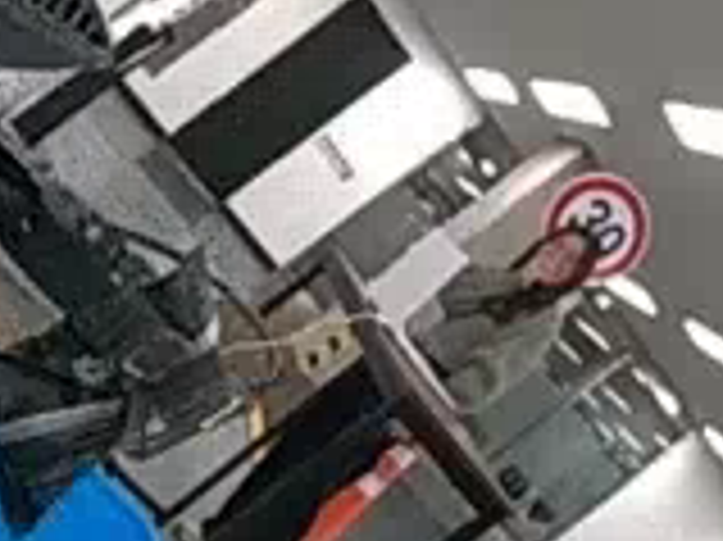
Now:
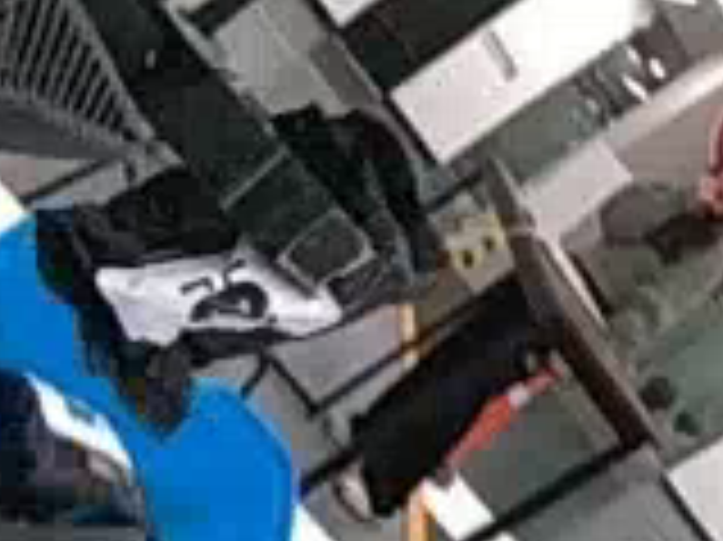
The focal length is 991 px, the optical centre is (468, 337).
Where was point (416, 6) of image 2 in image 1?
[248, 112]
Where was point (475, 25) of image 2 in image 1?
[308, 129]
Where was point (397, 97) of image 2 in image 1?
[234, 204]
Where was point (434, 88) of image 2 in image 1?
[269, 194]
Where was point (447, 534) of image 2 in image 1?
out of view
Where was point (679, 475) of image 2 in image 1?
out of view
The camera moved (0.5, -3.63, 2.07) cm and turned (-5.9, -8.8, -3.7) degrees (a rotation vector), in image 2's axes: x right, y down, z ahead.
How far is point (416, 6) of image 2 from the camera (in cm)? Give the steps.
Match in image 1: (248, 112)
Lens distortion: small
Without the rotation = (248, 112) rotated by (5.9, 8.8, 3.7) degrees = (418, -1)
Shift in y = -1 - 6 = -7 px, too small to triangulate
Depth ~ 663.4 cm
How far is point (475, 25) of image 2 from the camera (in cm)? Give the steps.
Match in image 1: (308, 129)
Lens distortion: small
Without the rotation = (308, 129) rotated by (5.9, 8.8, 3.7) degrees = (477, 18)
Shift in y = 18 - 25 = -7 px, too small to triangulate
Depth ~ 669.4 cm
